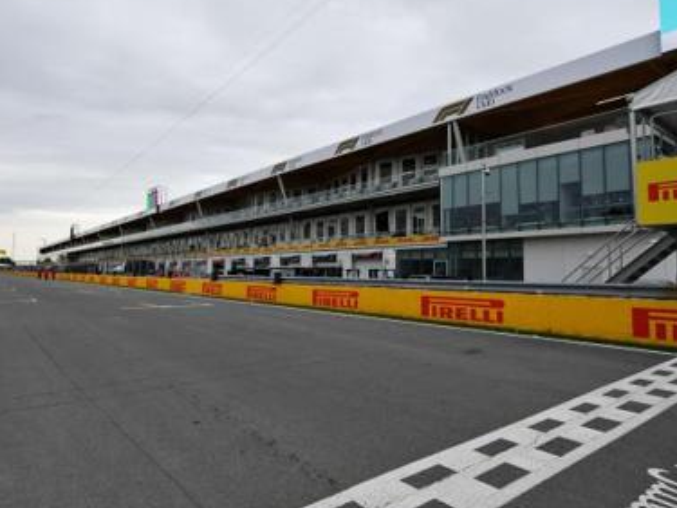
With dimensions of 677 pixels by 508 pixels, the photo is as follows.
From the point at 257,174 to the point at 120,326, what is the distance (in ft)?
139

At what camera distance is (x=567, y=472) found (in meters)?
3.41

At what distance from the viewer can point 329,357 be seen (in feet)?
25.9

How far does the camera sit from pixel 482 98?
2805 cm

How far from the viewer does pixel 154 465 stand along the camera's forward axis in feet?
11.7

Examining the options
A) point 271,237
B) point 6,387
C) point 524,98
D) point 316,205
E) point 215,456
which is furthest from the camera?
point 271,237

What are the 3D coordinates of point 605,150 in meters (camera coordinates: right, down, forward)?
(12.19, -4.71, 21.13)

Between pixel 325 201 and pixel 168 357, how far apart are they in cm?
3429

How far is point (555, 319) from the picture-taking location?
10.7 metres

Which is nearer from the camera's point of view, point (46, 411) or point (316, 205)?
point (46, 411)

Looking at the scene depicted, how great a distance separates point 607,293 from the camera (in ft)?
32.8

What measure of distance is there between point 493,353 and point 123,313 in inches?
472

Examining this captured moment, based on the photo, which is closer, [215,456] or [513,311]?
[215,456]

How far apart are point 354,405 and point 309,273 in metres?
36.3

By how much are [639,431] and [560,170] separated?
2117 centimetres

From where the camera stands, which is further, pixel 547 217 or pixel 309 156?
pixel 309 156

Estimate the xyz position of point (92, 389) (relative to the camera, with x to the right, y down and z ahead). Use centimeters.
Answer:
(-292, 160, 573)

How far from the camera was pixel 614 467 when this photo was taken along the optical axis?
349 cm

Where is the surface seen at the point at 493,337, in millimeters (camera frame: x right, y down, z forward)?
(3397, 1794, 10330)

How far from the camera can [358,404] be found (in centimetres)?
512

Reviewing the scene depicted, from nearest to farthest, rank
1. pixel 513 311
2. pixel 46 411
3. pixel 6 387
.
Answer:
pixel 46 411 → pixel 6 387 → pixel 513 311

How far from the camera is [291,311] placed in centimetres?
1708

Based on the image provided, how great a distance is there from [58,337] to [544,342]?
1003 cm
